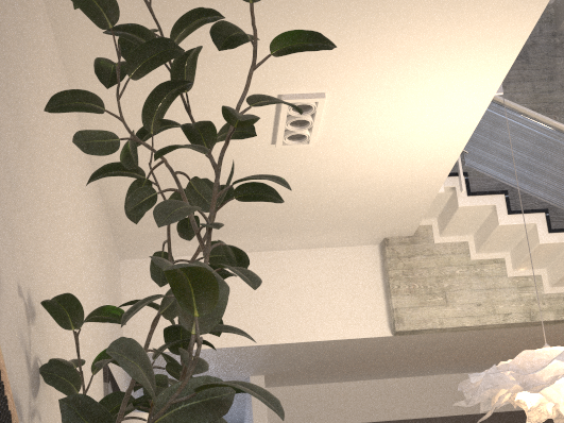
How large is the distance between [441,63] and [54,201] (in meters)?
2.32

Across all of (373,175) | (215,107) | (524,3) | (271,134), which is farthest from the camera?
(373,175)

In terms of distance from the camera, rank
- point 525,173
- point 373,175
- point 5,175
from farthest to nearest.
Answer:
point 525,173 > point 373,175 > point 5,175

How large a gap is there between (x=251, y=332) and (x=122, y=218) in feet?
4.97

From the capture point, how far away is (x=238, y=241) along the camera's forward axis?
7.79 metres

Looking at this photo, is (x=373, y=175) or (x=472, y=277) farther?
(x=472, y=277)

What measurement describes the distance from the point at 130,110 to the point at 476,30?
6.57 feet

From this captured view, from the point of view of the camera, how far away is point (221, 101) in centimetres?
555

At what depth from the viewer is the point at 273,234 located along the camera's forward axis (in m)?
7.70

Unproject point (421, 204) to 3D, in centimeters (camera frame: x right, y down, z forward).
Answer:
(109, -5, 737)

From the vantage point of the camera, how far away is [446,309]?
780 centimetres

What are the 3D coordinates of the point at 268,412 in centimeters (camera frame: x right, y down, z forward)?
(-14, 205, 943)

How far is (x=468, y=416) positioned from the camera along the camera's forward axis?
362 inches

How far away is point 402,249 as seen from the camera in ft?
26.2

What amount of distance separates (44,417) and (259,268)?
14.7ft

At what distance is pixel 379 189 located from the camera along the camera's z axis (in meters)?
7.01

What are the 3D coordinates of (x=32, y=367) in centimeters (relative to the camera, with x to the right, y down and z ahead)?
(-92, 57, 344)

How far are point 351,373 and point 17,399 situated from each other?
638 cm

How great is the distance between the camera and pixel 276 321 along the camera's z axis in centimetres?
785

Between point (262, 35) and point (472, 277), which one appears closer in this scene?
point (262, 35)

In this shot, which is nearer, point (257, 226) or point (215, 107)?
point (215, 107)

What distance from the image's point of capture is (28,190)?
3.65 m

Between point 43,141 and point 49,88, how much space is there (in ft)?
1.39
